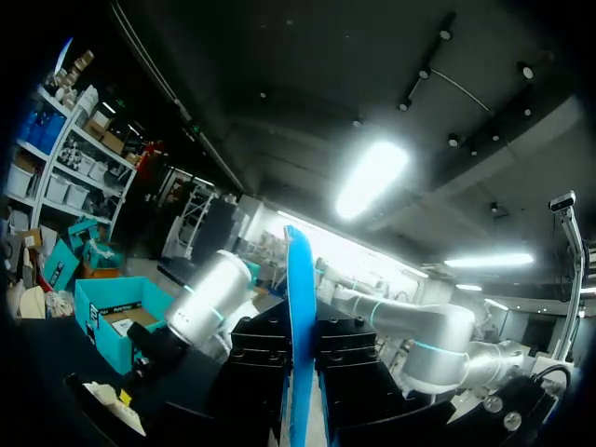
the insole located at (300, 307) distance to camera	0.087 m.
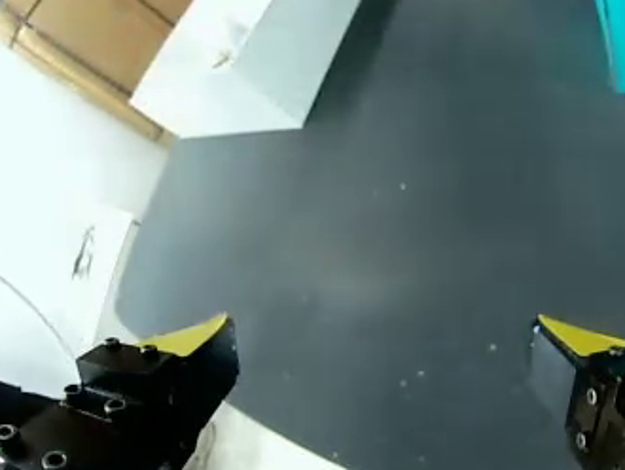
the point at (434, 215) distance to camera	0.360 m.
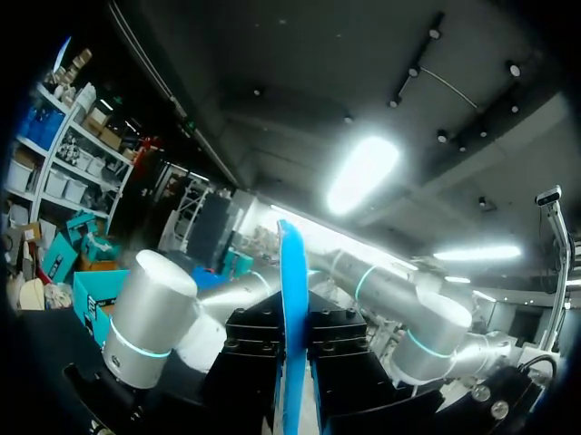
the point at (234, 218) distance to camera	1.910 m.
